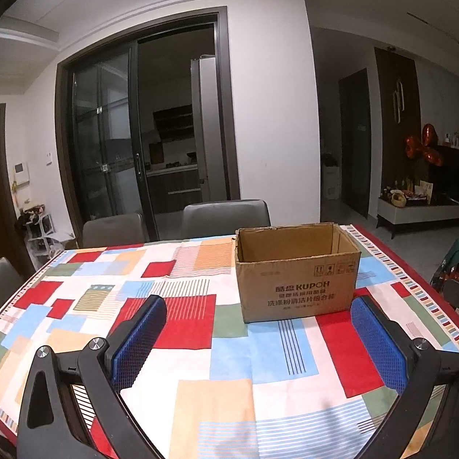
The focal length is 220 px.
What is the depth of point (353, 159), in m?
3.104
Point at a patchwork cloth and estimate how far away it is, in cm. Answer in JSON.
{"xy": [189, 350], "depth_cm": 37.4}
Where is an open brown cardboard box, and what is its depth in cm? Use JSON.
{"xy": [294, 277], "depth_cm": 39.2}
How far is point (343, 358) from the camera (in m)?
0.333
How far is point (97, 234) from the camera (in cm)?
86.3
